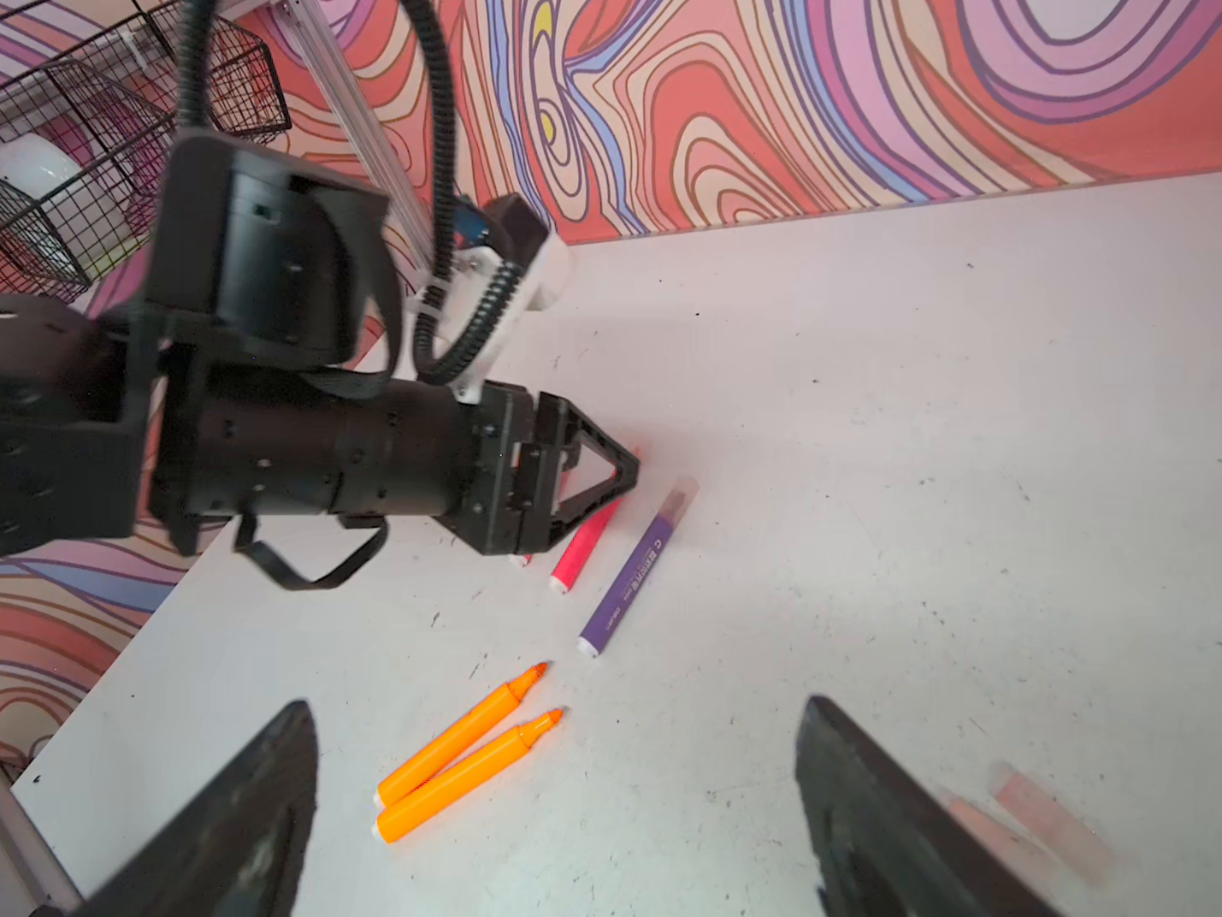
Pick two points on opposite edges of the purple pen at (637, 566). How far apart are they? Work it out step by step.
Real size ≈ 14.0 cm
Edges: (585, 653), (692, 478)
Apparent size = sqrt((692 - 585)^2 + (653 - 478)^2) = 205 px
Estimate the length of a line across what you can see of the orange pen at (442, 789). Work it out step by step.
Real size ≈ 12.3 cm
Edges: (376, 834), (562, 711)
Apparent size = sqrt((562 - 376)^2 + (834 - 711)^2) = 223 px
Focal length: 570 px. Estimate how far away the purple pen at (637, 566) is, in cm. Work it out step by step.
Distance from the camera = focal length * real size / apparent size = 570 * 14.0 / 205 = 38.9 cm
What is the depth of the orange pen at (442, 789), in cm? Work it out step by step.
Distance from the camera = focal length * real size / apparent size = 570 * 12.3 / 223 = 31.4 cm
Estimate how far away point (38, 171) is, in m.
0.41
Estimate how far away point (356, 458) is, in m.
0.23
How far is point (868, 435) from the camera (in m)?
0.40
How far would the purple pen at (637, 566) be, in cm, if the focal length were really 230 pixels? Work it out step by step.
Distance from the camera = focal length * real size / apparent size = 230 * 14.0 / 205 = 15.7 cm
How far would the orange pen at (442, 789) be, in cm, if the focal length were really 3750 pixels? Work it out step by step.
Distance from the camera = focal length * real size / apparent size = 3750 * 12.3 / 223 = 206.8 cm
